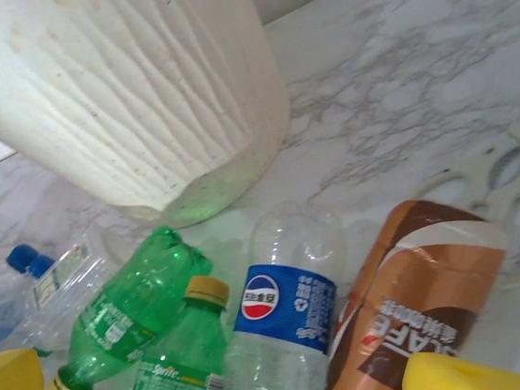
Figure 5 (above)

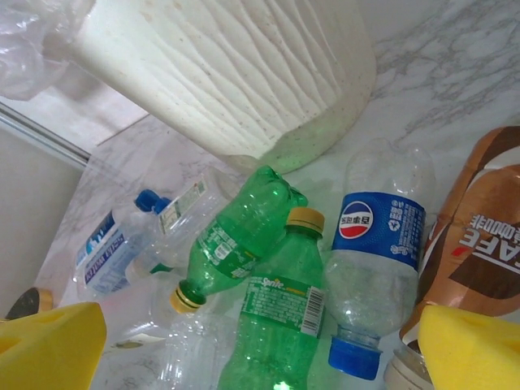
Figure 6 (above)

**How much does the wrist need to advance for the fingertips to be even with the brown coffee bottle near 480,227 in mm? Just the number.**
74

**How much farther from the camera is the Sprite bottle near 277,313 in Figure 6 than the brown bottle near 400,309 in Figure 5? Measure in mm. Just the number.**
42

